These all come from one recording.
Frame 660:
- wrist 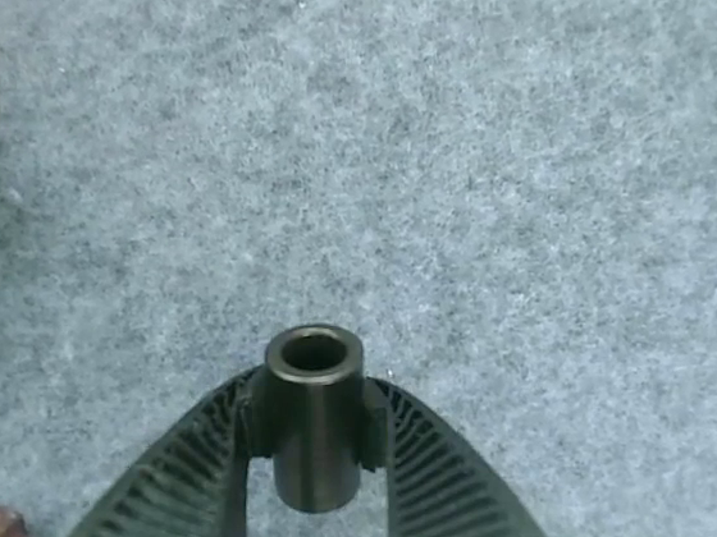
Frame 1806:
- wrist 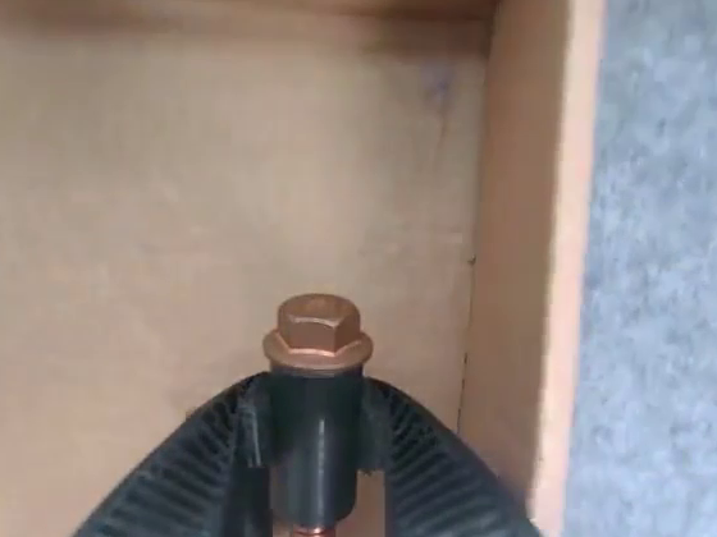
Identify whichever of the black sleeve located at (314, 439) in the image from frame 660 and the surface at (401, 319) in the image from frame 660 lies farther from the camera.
The surface at (401, 319) in the image from frame 660, by depth.
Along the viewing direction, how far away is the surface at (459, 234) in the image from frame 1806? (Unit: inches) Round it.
Roughly 7 inches from the viewpoint.
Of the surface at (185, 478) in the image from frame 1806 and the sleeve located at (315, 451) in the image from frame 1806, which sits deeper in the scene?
Farther: the sleeve located at (315, 451) in the image from frame 1806
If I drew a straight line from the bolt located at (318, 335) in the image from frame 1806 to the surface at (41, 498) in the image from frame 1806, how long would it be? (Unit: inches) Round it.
Roughly 5 inches in a straight line.
